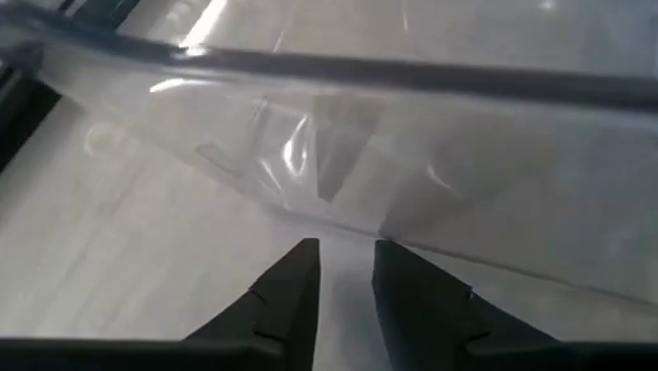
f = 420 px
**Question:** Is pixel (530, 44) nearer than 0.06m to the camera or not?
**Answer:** No

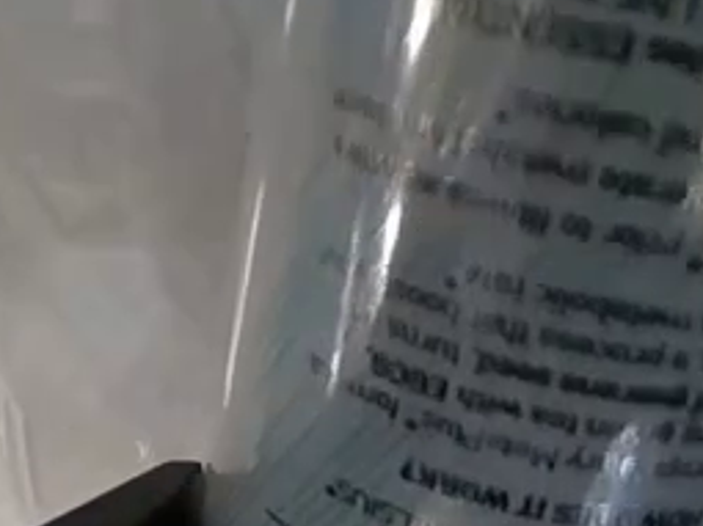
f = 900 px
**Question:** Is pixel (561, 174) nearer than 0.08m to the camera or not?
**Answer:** Yes

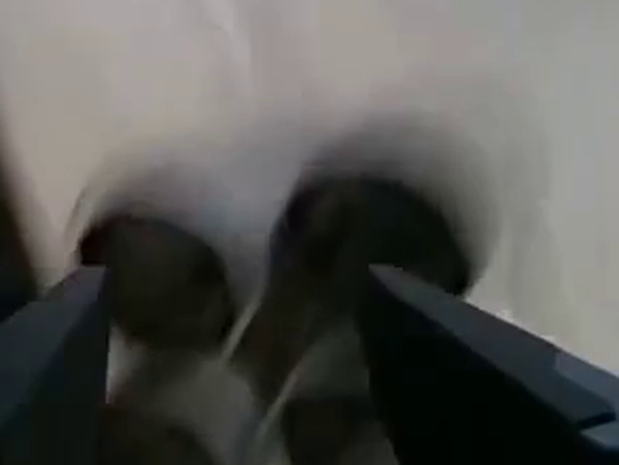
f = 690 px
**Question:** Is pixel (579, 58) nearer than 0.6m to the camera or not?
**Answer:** Yes

